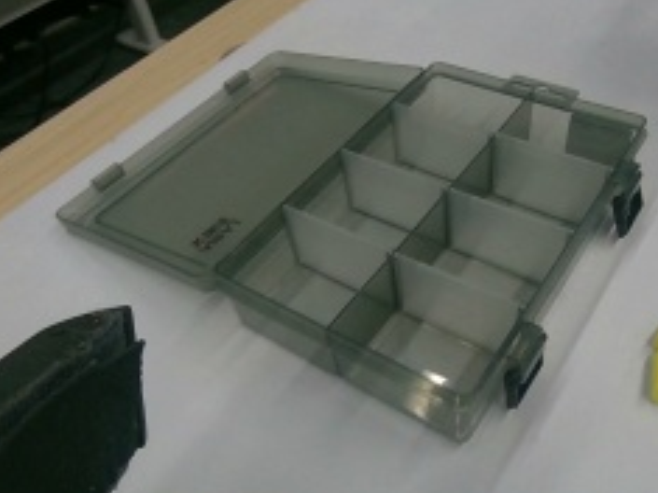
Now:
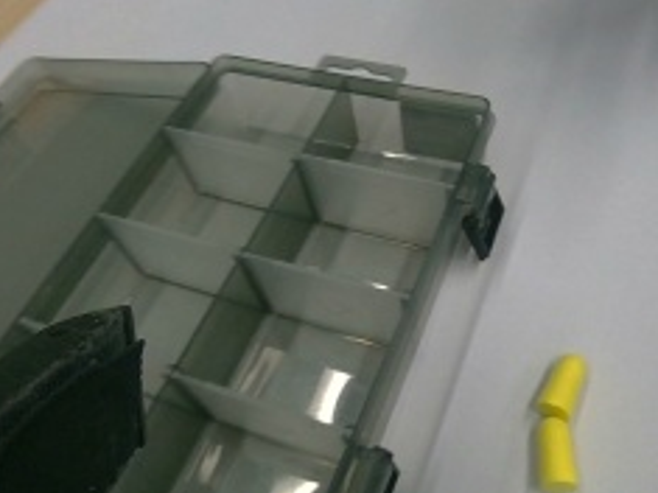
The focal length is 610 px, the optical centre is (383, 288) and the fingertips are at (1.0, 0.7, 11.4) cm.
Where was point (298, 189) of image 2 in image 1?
[485, 163]
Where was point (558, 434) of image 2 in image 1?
out of view
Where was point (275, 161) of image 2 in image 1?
[476, 135]
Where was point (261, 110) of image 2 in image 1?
[458, 107]
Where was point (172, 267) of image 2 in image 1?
[378, 202]
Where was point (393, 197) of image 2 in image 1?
[560, 177]
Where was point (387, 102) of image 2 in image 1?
[562, 112]
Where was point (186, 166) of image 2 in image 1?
[396, 136]
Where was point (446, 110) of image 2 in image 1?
[608, 124]
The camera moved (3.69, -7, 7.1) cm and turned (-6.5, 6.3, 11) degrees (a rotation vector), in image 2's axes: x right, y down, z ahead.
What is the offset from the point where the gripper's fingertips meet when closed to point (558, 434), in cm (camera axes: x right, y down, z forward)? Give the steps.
In image 1: out of view, so can't triangulate
Estimated depth ≈ 20.3 cm
Right of the camera = (x - centre x) * depth / focal length = (558 - 383) * 20.3 / 610 = 5.8 cm
Down from the camera = (y - centre y) * depth / focal length = (434 - 288) * 20.3 / 610 = 4.9 cm
From the fingertips = (right, down, depth) - fingertips = (5.8, 4.9, 20.3) - (1.0, 0.7, 11.4) = (4.8, 4.2, 8.9) cm
Between the fingers? no
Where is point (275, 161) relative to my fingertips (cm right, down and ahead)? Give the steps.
In image 1: (476, 135)
Lens distortion: small
Corrected for the turn = (476, 135) rotated by (6.5, -6.3, -11) degrees = (372, 52)
Parallax in y = 52 - 161 = -109 px
Pixels from centre = 52 - 288 = -236 px
Depth = (focal length * move down - pixels from centre * move ahead) / parallax = (610 * (-7) - (-236) * 7.1) / (-109) = (-4270 - (-1675.6)) / (-109) = -2594.4 / (-109) = 23.8 cm
Right of the camera = (x - centre x) * depth / focal length = (275 - 383) * 23.8 / 610 = -4.2 cm
Down from the camera = (y - centre y) * depth / focal length = (161 - 288) * 23.8 / 610 = -5.0 cm
From the fingertips = (right, down, depth) - fingertips = (-4.2, -5.0, 23.8) - (1.0, 0.7, 11.4) = (-5.2, -5.7, 12.4) cm
Between the fingers? no
